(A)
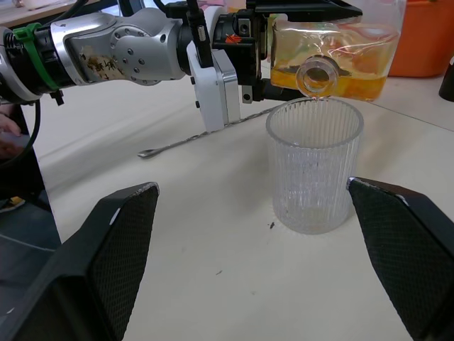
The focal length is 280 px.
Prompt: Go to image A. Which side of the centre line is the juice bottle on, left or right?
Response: right

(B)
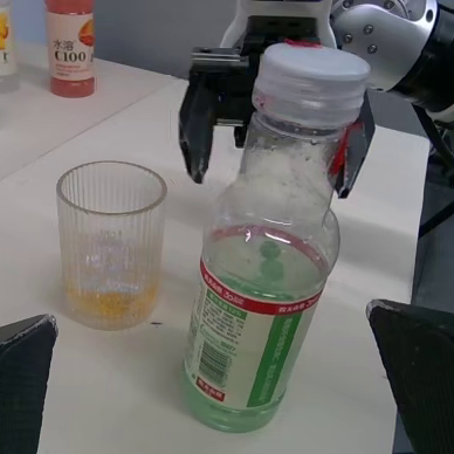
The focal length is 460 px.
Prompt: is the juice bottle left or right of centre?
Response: left

